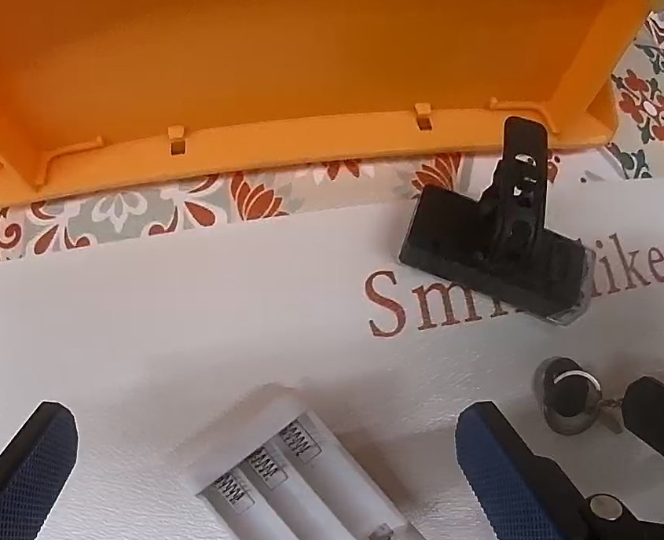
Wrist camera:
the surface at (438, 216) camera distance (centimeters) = 16
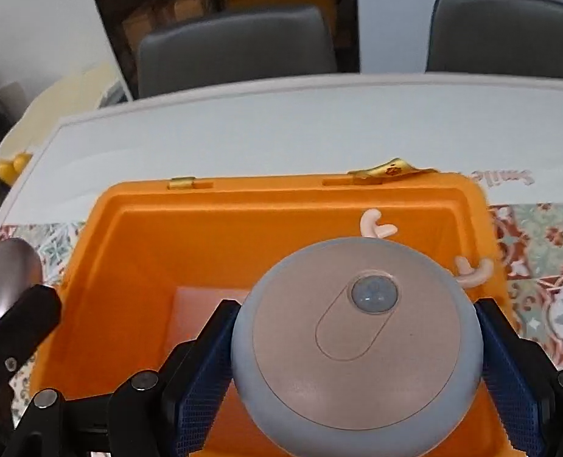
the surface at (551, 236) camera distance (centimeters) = 34
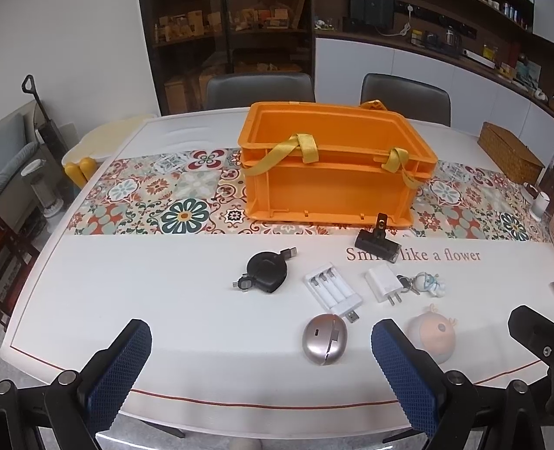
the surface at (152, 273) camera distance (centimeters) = 37
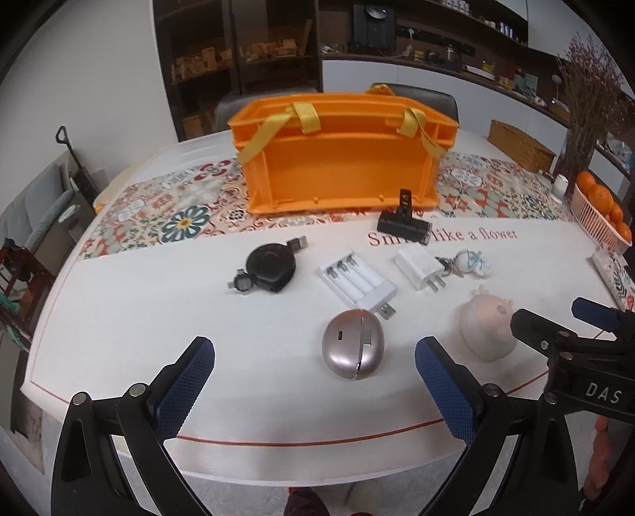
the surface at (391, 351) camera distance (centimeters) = 21
